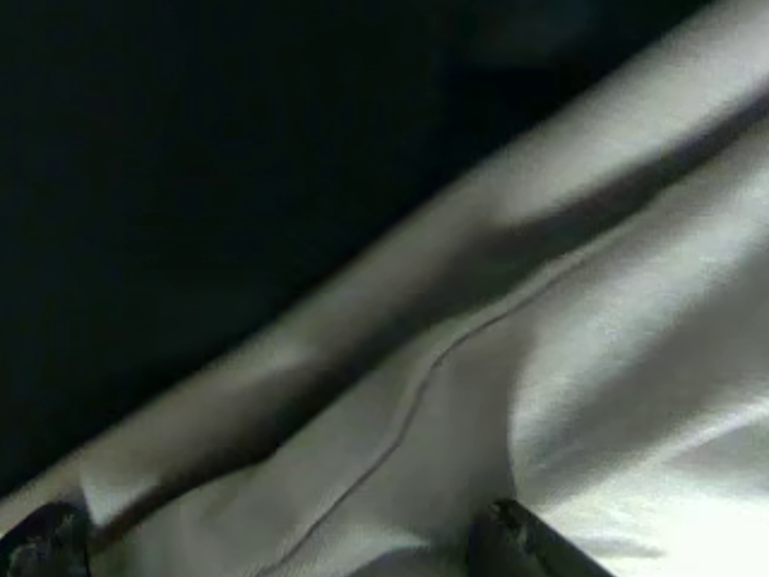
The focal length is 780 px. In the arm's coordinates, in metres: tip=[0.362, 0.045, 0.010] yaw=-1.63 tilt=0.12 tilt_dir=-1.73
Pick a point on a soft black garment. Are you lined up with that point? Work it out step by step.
Soft black garment: pixel (193, 37)
Going straight down, the gripper lands at: (276, 541)
Gap right in the image: about -0.008 m
Gap up in the image: about 0.060 m
Image right, in the arm's axes = (cos(yaw), sin(yaw)) = (cos(-1.63), sin(-1.63)) = (-0.059, -0.998)
Image up, in the arm's axes = (-sin(yaw), cos(yaw)) = (0.998, -0.059)
Move = gap right * image right + gap up * image up = -0.008 * (-0.059, -0.998) + 0.060 * (0.998, -0.059) = (0.060, 0.004) m
Target = tip + move = (0.362, 0.045) + (0.060, 0.004) = (0.422, 0.049) m
Length of the move = sqrt(0.060^2 + 0.004^2) = 0.060 m
Lined up (within 0.02 m)? 0.060 >= 0.02, so no
